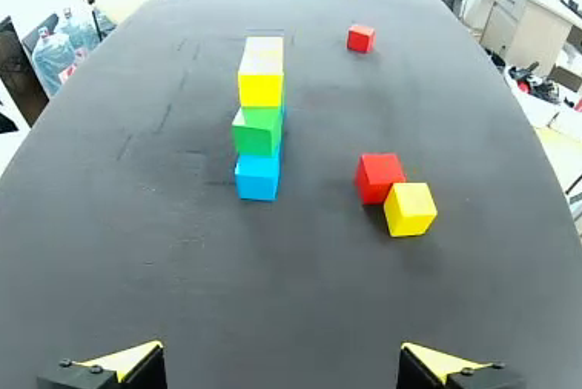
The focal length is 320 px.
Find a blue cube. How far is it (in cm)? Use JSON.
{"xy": [257, 172], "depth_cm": 23.8}
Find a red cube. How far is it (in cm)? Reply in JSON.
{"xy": [380, 169], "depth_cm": 24.1}
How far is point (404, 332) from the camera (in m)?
0.205
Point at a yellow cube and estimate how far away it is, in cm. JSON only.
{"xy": [410, 208], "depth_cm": 22.2}
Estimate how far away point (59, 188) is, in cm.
27.5
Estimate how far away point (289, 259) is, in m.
0.236
